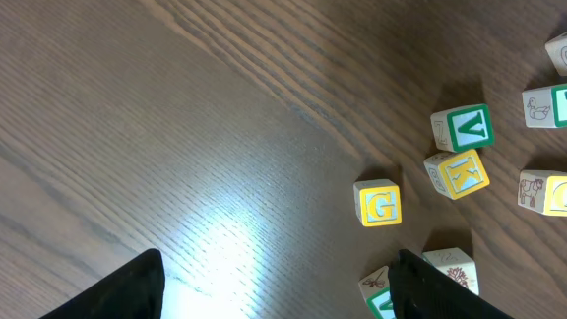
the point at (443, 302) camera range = 0.068 meters
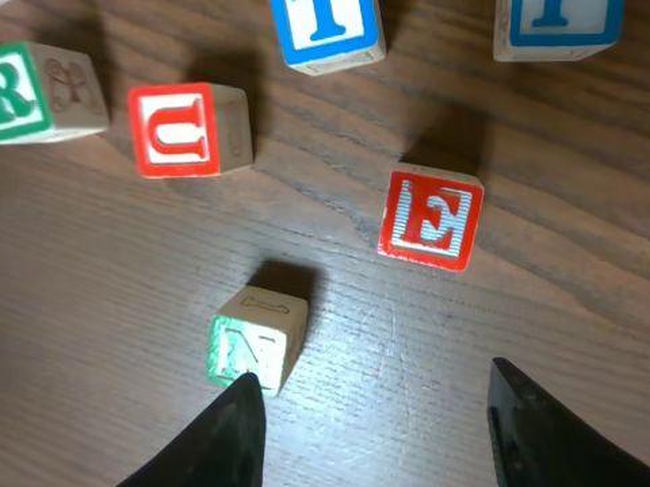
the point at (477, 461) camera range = 0.191 meters
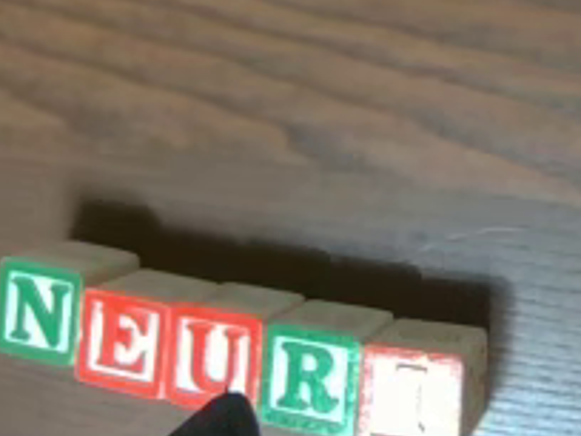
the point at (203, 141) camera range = 0.317 meters
